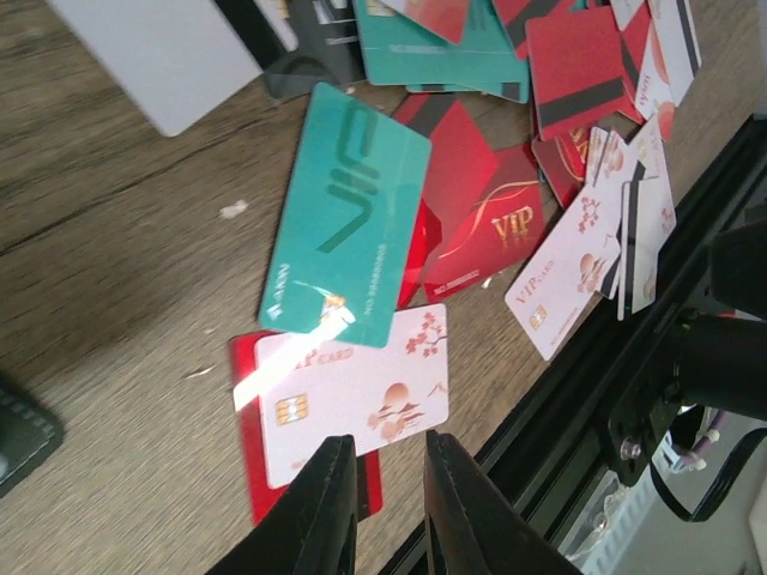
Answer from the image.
> To get rid of the red card at (501, 230) with a single half-width crop, which side should I cut away, right or left?
right
> If a vertical crop line were drawn between the white card at (381, 395) and the red card at (501, 230), which side, left or right, should you keep to retain the white card at (381, 395)?
left
> If a horizontal line sweeps down the photo from its top edge, which would it touch first, the white card at (381, 395) or the red card at (501, 230)?
the red card
